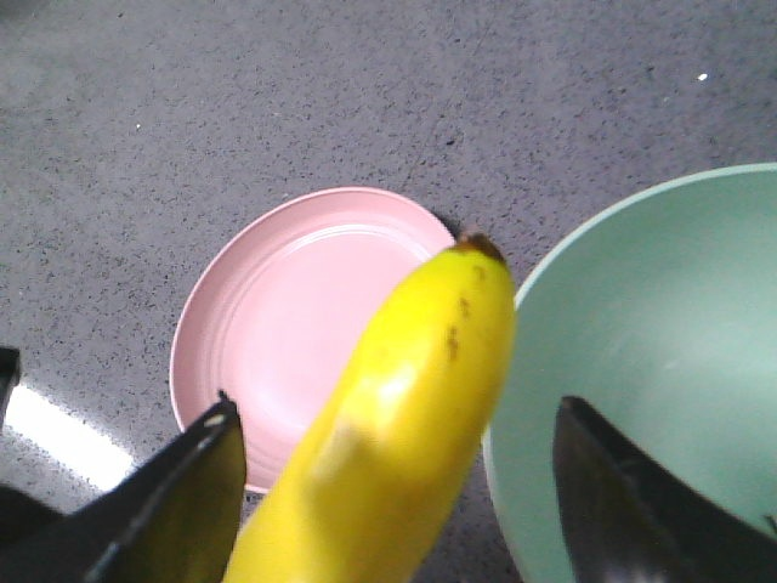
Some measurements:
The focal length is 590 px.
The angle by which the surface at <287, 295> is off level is 2°.
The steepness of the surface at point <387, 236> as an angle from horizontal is 30°.
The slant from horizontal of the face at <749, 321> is 41°.
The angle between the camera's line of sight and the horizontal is 54°.
